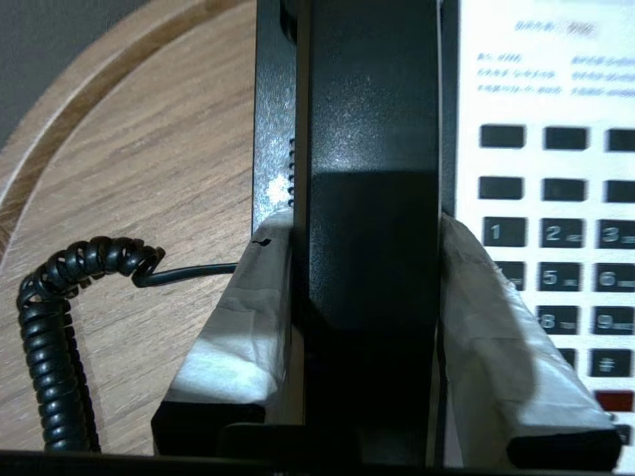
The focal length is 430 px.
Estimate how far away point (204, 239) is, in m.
0.188
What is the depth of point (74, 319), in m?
0.183
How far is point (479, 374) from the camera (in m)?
0.086
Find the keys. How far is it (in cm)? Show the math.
Pixel: (560, 233)
Endpoints: (541, 233), (583, 233)
Span in pixels = 583 − 541 = 42 px
Actual span ≈ 1.5 cm
Depth = focal length × actual span / span in pixels = 430 × 1.5 / 42 = 15.4 cm
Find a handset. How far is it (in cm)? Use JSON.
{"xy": [371, 120], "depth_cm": 11.9}
